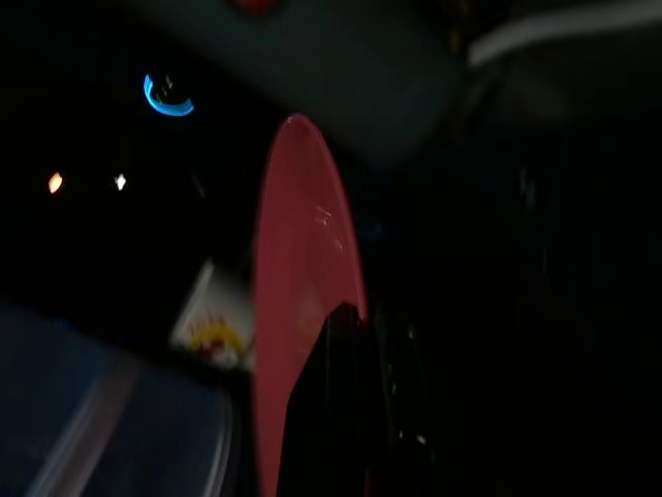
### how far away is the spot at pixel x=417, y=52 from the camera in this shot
Looks like 11.7in.

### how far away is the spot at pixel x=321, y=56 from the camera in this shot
Looks like 11.0in.

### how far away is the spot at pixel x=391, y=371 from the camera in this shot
Looks like 3.0in.

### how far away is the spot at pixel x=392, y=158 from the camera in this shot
Looks like 12.9in.

